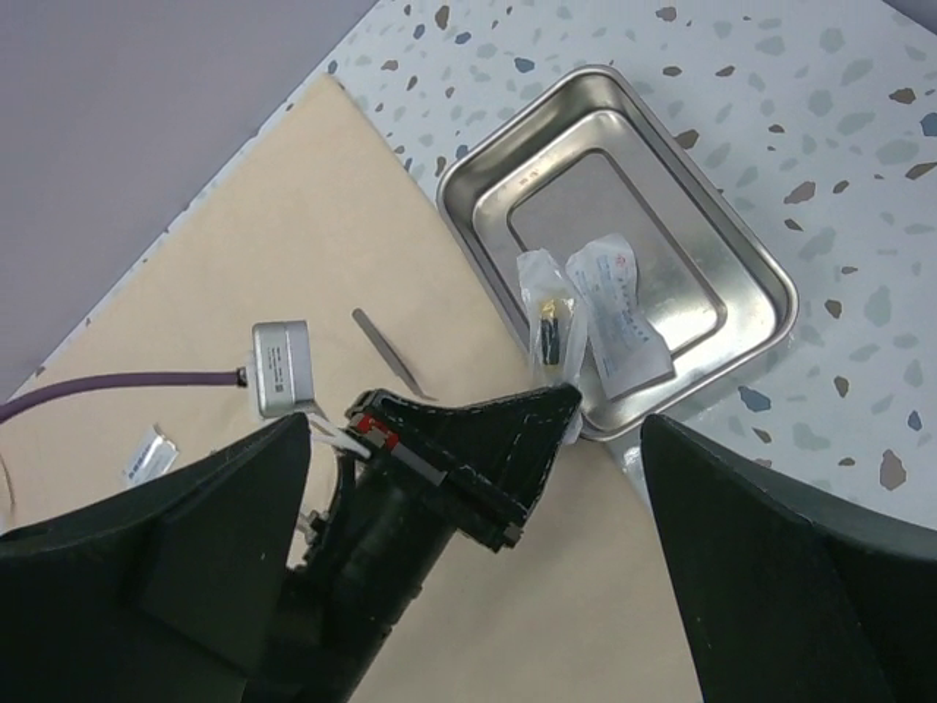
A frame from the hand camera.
How far apart are the fingertips and the tray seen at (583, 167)? Use a full sentence. Answer: The tray is located 13.6 inches from the end effector's fingertips.
How far apart are the fingertips and the small packet seen at (630, 350)? Use a full sentence. Answer: The small packet seen at (630, 350) is located 10.4 inches from the end effector's fingertips.
